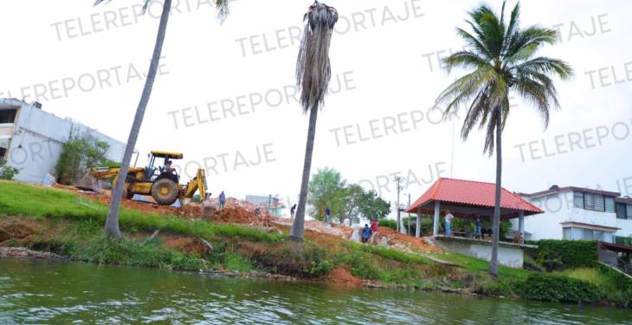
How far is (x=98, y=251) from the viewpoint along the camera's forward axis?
55.2 ft

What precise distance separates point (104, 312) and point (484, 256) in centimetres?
2676

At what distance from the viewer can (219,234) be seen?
20.6m

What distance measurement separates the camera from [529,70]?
2509cm

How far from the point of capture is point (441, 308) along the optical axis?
14.0 m

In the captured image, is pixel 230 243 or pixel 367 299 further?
pixel 230 243

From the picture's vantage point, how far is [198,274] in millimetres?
16656

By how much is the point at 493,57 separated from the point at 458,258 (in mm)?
12291

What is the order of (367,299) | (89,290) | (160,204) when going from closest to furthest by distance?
1. (89,290)
2. (367,299)
3. (160,204)

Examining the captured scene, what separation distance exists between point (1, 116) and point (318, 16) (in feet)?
104

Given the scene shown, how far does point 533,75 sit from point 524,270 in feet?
39.5

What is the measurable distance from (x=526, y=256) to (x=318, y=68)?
2081 centimetres

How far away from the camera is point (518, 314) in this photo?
580 inches

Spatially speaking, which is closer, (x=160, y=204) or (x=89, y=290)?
(x=89, y=290)

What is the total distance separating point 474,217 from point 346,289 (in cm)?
2503

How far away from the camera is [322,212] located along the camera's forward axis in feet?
200

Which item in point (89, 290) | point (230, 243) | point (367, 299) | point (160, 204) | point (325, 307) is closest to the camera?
point (89, 290)

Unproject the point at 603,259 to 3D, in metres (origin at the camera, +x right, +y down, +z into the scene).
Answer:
(19.41, 6.54, 29.42)

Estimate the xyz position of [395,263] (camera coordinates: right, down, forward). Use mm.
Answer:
(4165, 5280, 22938)

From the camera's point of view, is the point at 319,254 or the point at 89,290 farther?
the point at 319,254

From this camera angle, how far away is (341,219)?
69.4 m

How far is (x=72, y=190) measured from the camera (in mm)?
27250

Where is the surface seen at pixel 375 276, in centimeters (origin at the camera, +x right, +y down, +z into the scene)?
(287, 553, 2111)
